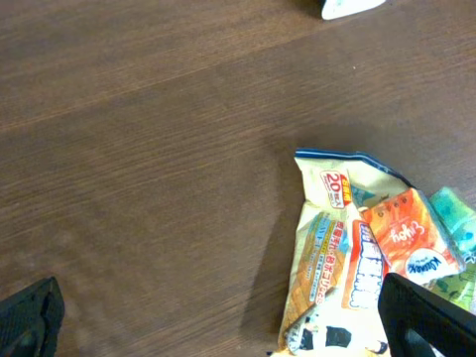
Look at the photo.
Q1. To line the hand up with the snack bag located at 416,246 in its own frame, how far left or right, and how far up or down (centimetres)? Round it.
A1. The alignment correction needed for the snack bag located at 416,246 in the gripper's frame is 17cm to the right and 10cm down.

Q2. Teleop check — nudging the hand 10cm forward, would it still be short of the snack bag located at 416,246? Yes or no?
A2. Yes.

